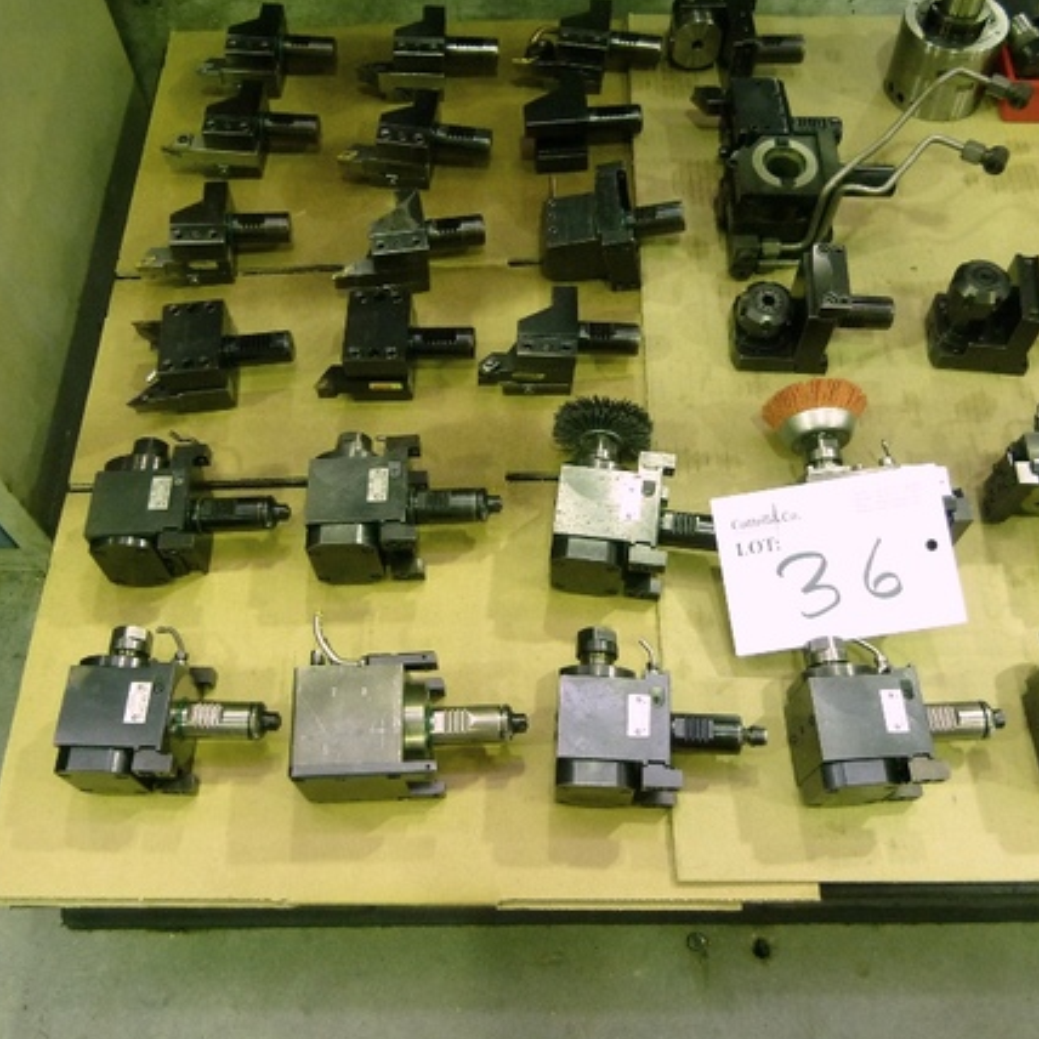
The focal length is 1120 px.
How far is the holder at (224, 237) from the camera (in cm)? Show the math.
Opposite edges: (153, 248), (284, 248)
True span ~ 13.6 cm
Span in pixels = 284 - 153 = 131 px
Depth = focal length * true span / span in pixels = 1120 * 13.6 / 131 = 116.3 cm
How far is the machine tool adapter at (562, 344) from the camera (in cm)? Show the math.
Opposite edges: (488, 354), (636, 354)
True span ~ 14.4 cm
Span in pixels = 636 - 488 = 148 px
Depth = focal length * true span / span in pixels = 1120 * 14.4 / 148 = 109.0 cm
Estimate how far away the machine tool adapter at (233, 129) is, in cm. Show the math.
Opposite edges: (185, 169), (311, 114)
True span ~ 14.6 cm
Span in pixels = sqrt((311 - 185)**2 + (169 - 114)**2) = 137 px
Depth = focal length * true span / span in pixels = 1120 * 14.6 / 137 = 119.4 cm
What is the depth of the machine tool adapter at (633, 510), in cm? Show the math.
Opposite edges: (630, 401), (630, 598)
True span ~ 16.6 cm
Span in pixels = 598 - 401 = 197 px
Depth = focal length * true span / span in pixels = 1120 * 16.6 / 197 = 94.4 cm
